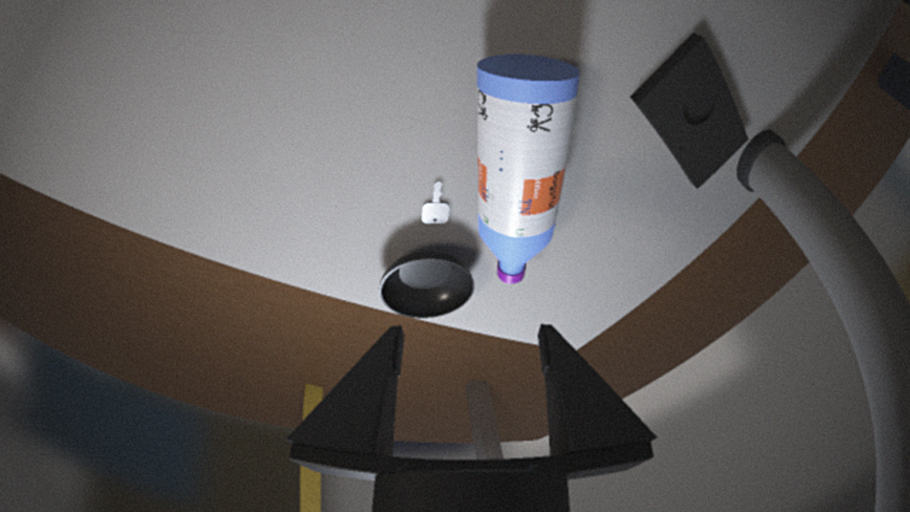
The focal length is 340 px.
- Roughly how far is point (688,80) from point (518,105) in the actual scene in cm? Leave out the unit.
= 19
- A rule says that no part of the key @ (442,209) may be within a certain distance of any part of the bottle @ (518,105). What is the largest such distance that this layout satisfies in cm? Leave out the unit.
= 3
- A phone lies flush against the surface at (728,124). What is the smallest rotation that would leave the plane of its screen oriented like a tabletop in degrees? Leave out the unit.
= 0
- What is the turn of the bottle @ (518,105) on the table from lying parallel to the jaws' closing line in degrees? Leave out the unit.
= 90
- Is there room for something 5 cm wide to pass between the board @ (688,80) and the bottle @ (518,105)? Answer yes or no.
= yes
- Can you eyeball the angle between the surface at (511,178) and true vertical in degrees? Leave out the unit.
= 60
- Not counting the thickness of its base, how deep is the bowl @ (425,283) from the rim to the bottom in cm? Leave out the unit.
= 3
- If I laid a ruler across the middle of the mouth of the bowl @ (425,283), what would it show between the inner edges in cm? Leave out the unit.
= 10
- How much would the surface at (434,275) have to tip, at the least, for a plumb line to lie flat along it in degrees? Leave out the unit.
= 90
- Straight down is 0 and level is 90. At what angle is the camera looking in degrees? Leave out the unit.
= 47
